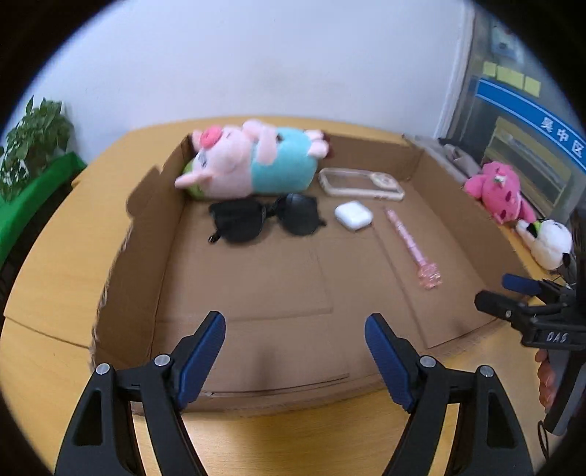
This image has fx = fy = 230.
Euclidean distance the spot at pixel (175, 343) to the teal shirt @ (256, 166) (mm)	208
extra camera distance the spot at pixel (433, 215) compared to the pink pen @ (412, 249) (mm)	71
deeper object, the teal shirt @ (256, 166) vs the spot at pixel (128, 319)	teal shirt @ (256, 166)
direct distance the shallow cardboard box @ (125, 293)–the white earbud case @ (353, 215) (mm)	262
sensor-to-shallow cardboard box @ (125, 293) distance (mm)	134
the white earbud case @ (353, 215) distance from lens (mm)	277
